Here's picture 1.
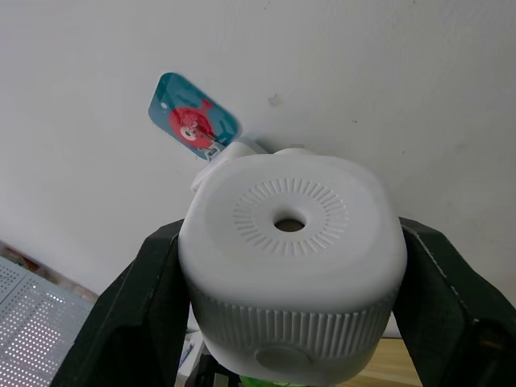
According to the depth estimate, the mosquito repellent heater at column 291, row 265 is 0.068m from the camera.
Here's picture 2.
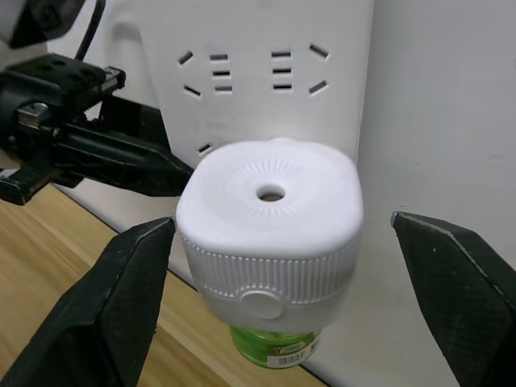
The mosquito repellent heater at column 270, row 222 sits 0.090m from the camera.
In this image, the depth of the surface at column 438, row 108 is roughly 0.137m.
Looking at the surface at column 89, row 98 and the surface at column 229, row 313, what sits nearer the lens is the surface at column 229, row 313.
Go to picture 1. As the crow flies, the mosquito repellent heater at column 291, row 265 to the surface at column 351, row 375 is 0.037m.
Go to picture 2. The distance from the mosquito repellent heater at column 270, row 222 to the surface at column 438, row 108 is 0.099m.
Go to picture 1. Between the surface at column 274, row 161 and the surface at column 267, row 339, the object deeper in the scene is the surface at column 274, row 161.
